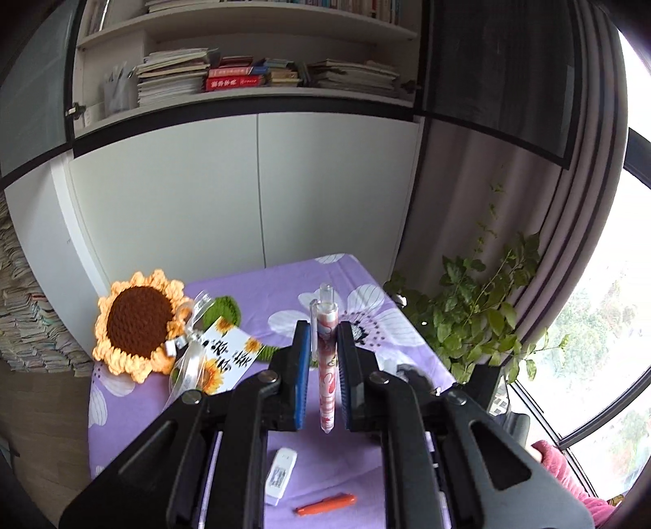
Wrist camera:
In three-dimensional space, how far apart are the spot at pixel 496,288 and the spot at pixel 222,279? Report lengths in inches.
My estimate is 27.0 in.
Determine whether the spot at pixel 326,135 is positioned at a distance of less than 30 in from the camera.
Yes.
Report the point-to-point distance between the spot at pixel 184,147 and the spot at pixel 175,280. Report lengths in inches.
I'd say 12.5 in.
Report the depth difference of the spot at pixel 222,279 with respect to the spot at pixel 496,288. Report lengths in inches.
That's about -3.7 in.
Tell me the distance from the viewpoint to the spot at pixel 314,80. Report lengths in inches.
Looks like 24.8 in.
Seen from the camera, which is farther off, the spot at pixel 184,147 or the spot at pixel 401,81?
That's the spot at pixel 401,81.
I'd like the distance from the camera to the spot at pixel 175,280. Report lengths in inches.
It's roughly 14.9 in from the lens.
